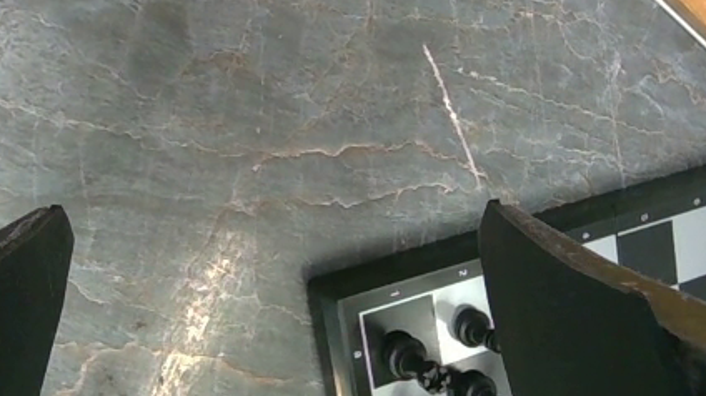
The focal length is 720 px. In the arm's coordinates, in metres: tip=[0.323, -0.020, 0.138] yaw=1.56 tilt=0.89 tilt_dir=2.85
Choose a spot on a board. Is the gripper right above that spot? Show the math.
Board: at (661, 225)
Where the gripper would land: (167, 173)
Offset right in the image ≈ 0.225 m
Offset up in the image ≈ -0.031 m
Image right, in the arm's axes = (cos(yaw), sin(yaw)) = (cos(1.56), sin(1.56)) = (0.011, 1.000)
Image up, in the arm's axes = (-sin(yaw), cos(yaw)) = (-1.000, 0.011)
Move = offset right × image right + offset up × image up = 0.225 × (0.011, 1.000) + (-0.031) × (-1.000, 0.011) = (0.033, 0.225) m
Goal = tip + move = (0.323, -0.020) + (0.033, 0.225) = (0.356, 0.205) m
Length of the move = √(0.033² + 0.225²) = 0.227 m
Lined up (within 0.02 m)? 0.227 ≥ 0.02, so no
